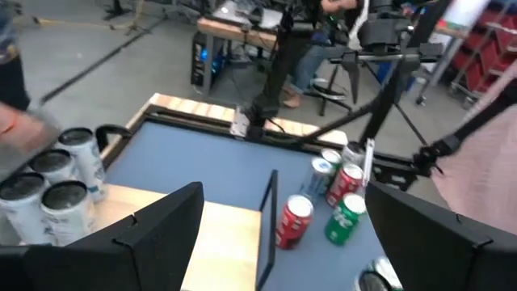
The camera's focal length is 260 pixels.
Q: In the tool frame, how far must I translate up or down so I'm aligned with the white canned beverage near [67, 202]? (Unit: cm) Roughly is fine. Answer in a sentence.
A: The up/down move of the end effector in its own frame that lines it up with the white canned beverage near [67, 202] is 14 centimeters down.
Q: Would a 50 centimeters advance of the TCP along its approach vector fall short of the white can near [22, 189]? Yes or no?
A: No
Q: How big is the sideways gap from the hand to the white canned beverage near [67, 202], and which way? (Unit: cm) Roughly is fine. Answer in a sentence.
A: Taken left-right from the claw, the white canned beverage near [67, 202] is located 28 centimeters to the left.
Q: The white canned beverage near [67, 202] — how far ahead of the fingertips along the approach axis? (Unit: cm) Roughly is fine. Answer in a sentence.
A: In the gripper's forward direction, the gap from the tips to the white canned beverage near [67, 202] measures 22 centimeters.
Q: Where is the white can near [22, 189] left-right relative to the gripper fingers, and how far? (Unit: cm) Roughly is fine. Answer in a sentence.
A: Measured left/right from the fingertips, the white can near [22, 189] sits 34 centimeters to the left.
